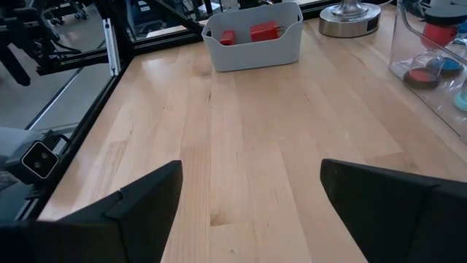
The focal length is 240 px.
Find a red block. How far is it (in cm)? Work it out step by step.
Pixel: (263, 31)
Opposite edges: (250, 34), (277, 28)
Apparent size = √((277 − 250)² + (34 − 28)²) = 28 px
Real size ≈ 5.6 cm
Depth = focal length × real size ÷ apparent size = 240 × 5.6 ÷ 28 = 48.0 cm
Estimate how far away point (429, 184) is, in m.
0.066
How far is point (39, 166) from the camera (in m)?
0.335
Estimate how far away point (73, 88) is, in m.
2.593
